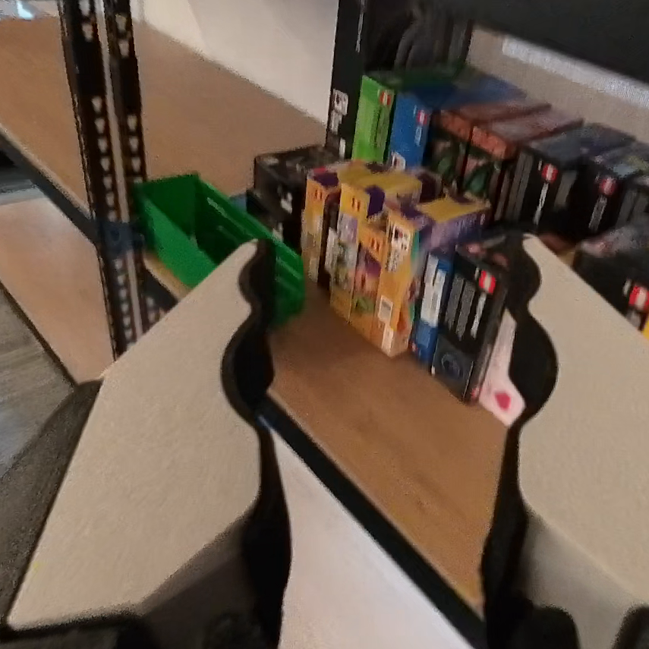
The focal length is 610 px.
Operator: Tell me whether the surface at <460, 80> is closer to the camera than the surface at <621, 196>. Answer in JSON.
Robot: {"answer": false}
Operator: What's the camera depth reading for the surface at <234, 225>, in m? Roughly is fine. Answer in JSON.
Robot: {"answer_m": 0.90}
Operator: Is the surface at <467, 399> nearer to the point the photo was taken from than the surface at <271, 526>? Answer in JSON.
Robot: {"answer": false}
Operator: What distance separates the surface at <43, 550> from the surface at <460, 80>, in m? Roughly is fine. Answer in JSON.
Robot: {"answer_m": 0.98}
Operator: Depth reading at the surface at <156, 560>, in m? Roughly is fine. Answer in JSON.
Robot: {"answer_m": 0.07}
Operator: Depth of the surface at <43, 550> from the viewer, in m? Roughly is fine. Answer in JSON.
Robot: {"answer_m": 0.07}
